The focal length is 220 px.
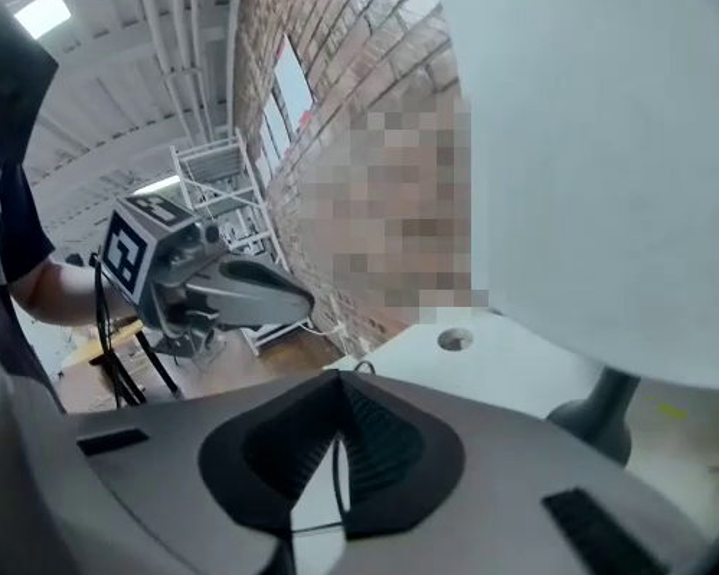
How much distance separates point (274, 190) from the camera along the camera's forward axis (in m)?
1.26

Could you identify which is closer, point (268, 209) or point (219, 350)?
point (268, 209)

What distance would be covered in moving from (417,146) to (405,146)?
28mm

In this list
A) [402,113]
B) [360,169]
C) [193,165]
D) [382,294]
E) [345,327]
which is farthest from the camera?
[193,165]

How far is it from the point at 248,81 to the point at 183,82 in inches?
38.50

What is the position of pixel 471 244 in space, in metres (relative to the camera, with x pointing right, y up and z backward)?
(0.189, 0.068, -0.342)

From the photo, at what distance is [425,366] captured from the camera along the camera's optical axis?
0.31 m

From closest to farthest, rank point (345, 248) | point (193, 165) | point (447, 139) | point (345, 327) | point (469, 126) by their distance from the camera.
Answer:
1. point (469, 126)
2. point (447, 139)
3. point (345, 248)
4. point (345, 327)
5. point (193, 165)

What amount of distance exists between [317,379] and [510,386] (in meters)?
0.25

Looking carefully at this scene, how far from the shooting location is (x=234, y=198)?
151.1cm

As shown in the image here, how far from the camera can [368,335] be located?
925mm

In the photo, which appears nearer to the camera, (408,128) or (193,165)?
(408,128)

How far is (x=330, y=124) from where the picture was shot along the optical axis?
1.599 feet

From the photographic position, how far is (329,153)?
561mm

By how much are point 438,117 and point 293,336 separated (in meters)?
1.99

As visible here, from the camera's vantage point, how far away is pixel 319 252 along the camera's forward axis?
1.00 metres

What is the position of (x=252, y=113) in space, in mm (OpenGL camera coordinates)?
(-647, 1060, -993)

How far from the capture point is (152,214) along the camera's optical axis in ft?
0.41

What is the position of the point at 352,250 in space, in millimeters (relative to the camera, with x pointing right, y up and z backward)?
(-23, 124, -714)

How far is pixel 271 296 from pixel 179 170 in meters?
1.90

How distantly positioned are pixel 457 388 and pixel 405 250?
0.32m

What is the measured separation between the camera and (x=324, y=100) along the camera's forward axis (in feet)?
1.48
